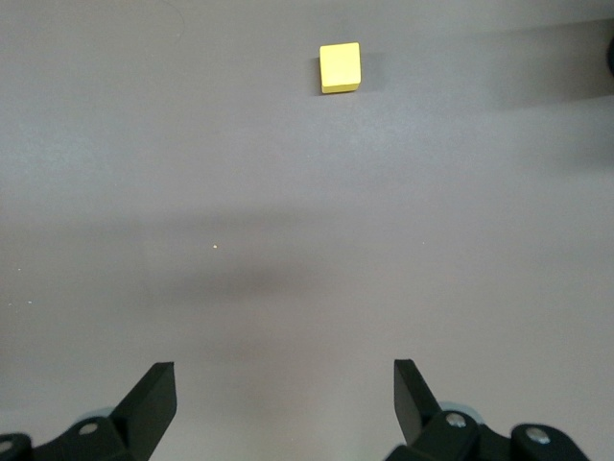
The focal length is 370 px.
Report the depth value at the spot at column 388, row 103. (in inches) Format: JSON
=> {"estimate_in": 20.3}
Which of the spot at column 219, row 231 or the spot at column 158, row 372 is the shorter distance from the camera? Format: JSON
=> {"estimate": "spot at column 158, row 372"}
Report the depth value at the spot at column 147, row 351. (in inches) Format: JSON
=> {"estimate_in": 23.5}
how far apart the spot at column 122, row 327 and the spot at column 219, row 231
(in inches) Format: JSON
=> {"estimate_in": 8.9}
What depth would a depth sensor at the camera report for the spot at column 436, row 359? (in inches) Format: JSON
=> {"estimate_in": 23.0}
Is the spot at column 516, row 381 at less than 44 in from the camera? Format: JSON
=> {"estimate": true}
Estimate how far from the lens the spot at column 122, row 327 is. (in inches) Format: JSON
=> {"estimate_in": 23.3}
